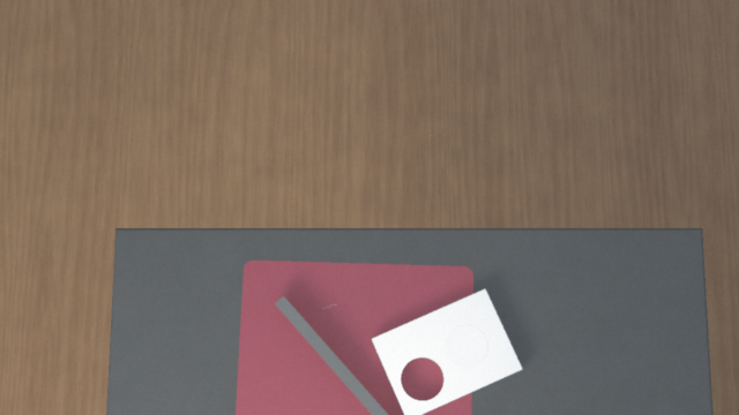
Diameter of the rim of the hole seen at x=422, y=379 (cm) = 3.8
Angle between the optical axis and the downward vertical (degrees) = 11
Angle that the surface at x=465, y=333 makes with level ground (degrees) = 0
